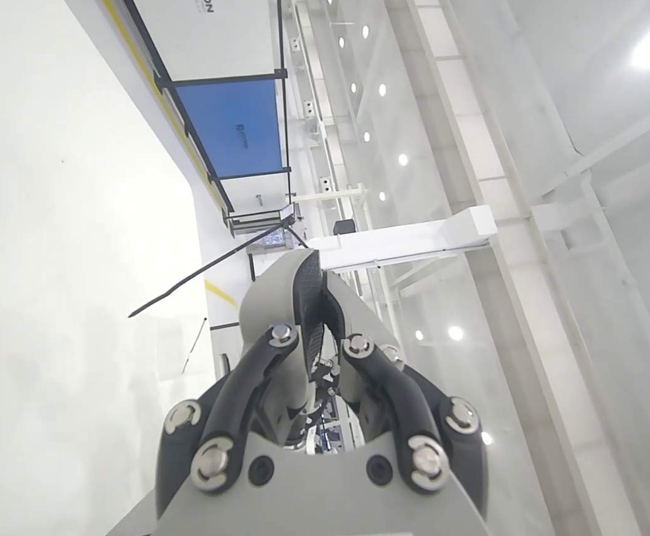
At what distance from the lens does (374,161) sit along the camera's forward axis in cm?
541.9

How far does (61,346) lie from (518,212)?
3686mm

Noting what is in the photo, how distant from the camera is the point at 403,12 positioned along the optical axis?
13.593 feet

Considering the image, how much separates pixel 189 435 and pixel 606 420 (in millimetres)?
3741

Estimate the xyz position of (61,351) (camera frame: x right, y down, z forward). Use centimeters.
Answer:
(-23.1, 7.3, 23.9)

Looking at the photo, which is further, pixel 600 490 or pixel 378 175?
pixel 378 175

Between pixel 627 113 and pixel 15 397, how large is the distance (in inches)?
127.15

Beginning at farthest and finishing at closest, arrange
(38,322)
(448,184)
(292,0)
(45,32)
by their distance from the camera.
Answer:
1. (292,0)
2. (448,184)
3. (45,32)
4. (38,322)

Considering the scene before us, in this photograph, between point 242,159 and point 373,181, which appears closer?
point 242,159

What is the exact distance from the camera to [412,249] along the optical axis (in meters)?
3.64

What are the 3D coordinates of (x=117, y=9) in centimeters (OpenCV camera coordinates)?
(-118.7, -147.9, 155.7)

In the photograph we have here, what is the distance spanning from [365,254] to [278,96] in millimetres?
2075

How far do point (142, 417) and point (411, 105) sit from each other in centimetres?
496.4

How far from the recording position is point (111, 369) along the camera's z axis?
0.30m

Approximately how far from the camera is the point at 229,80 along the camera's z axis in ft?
7.01

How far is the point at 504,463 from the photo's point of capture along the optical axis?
3.55 m

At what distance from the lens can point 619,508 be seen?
2294 mm

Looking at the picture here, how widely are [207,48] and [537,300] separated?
3.55 metres

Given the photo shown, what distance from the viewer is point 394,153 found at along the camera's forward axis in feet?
15.78

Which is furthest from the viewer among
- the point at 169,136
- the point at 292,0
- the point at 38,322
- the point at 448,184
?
the point at 292,0

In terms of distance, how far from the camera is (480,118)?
129.01 inches

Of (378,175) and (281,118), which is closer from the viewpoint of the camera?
(281,118)

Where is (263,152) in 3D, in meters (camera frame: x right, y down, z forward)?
(-0.646, -1.208, 2.923)
